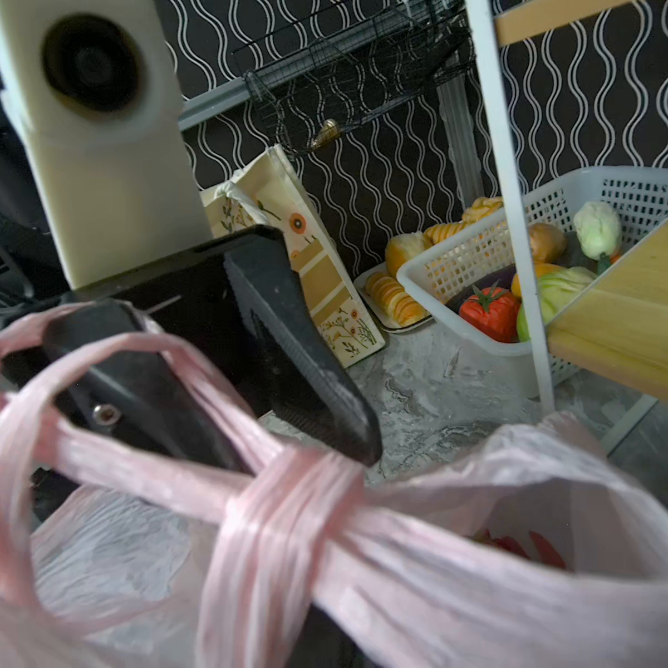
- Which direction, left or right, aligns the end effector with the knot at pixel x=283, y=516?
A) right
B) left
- B) left
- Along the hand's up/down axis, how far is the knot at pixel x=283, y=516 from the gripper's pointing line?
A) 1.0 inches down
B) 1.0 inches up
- B) 1.0 inches up
